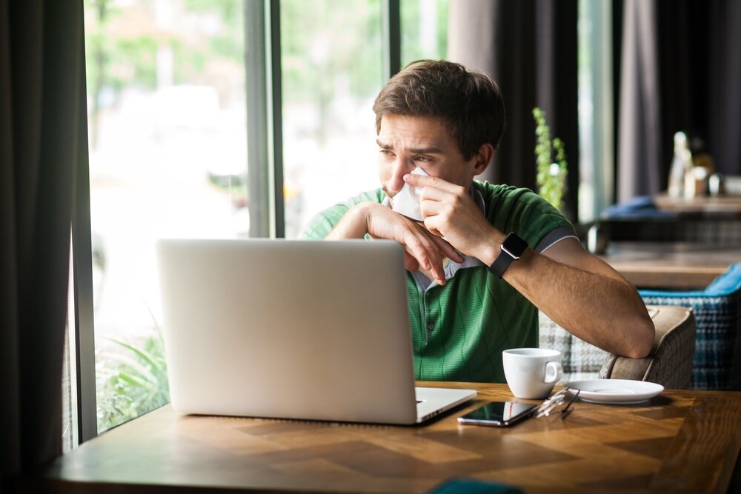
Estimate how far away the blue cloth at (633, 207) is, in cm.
693.9
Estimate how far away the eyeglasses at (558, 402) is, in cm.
279.7
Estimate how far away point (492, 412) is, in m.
2.75
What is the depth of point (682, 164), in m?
9.22
